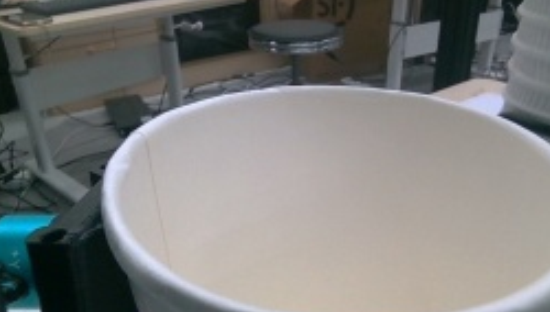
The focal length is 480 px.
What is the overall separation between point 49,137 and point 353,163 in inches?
91.46

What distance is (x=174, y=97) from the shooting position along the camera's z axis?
6.563 ft

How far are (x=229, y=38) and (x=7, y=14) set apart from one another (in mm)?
1567

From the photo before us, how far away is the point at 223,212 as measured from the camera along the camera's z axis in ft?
0.32

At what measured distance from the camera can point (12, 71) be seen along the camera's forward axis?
1564 millimetres

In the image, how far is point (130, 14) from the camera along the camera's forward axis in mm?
1347

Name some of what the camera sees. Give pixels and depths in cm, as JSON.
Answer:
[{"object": "cup", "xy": [357, 242], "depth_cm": 10.5}]

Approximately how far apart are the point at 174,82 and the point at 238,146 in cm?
194.4

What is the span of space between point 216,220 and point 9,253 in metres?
0.04

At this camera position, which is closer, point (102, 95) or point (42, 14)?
point (42, 14)

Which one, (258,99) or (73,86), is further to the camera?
(73,86)

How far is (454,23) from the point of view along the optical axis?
1.38 meters

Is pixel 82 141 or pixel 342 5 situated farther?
pixel 342 5

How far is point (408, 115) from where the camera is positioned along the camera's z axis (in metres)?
0.10

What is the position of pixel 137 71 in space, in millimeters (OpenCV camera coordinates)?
(-552, -339, 1945)

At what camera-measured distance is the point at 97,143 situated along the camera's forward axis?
2093 millimetres

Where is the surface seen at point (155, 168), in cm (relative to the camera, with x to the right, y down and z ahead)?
(-2.1, 0.2, 8.5)

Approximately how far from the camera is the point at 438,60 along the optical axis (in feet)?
4.79
